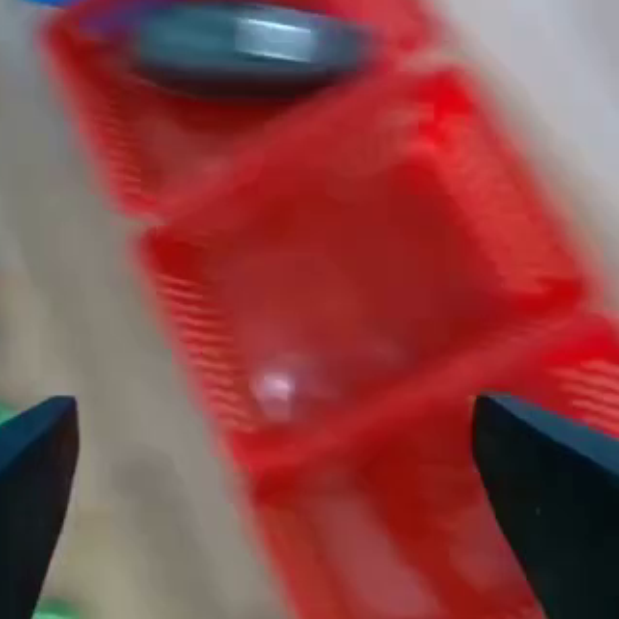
> Verify: TCP axis passes within 1.9 inches of the red baskets seen at (388, 307).
(A) Yes
(B) No
B
> Distance the end effector must still advance to draw even with the red baskets seen at (388, 307)?
(A) 3.4 inches
(B) 7.1 inches
(C) 4.9 inches
(D) 10.3 inches
B
